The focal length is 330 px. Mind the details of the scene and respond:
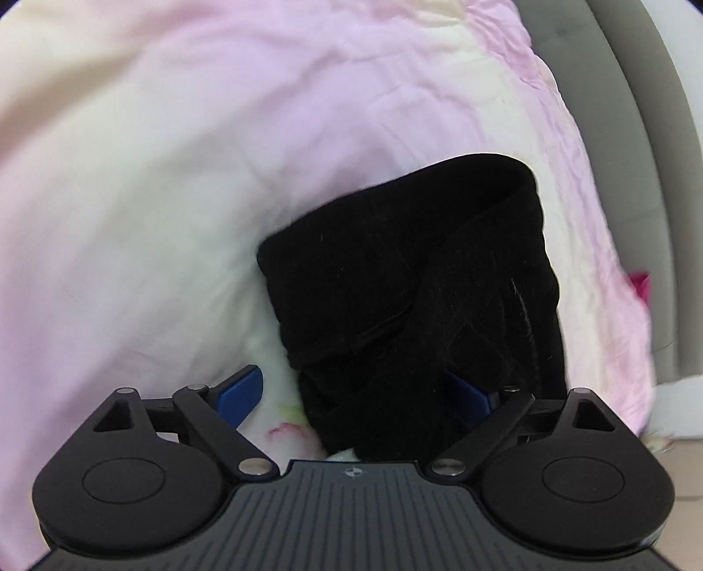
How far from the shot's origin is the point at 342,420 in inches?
5.60

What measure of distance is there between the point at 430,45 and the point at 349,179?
0.827ft

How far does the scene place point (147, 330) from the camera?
12.3 centimetres

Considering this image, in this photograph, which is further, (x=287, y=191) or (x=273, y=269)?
(x=287, y=191)

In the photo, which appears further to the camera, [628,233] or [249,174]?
[628,233]

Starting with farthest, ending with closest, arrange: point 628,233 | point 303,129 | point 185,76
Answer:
point 628,233 > point 303,129 > point 185,76

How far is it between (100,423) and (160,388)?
6.4 cm

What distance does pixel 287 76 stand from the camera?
0.176m

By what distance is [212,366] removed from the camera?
14.0 cm

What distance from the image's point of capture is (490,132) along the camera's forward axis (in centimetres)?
36.0

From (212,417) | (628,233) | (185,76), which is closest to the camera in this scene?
(212,417)

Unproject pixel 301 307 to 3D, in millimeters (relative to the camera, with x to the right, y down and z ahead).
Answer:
(-24, 7, 147)

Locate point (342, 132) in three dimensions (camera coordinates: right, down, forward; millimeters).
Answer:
(-9, -107, 203)

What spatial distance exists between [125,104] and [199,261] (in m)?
0.093

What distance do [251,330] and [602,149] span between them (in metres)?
1.123

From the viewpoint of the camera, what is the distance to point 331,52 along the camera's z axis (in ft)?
0.653

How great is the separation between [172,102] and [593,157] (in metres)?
1.112

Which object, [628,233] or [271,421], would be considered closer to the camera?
[271,421]

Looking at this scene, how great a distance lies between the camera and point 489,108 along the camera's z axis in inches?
14.71

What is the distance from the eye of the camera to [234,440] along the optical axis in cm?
6.9

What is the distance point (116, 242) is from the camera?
0.115 m

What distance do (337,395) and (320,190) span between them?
11.7 centimetres

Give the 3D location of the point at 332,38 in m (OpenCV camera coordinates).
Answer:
(-0.017, -0.196, 0.200)
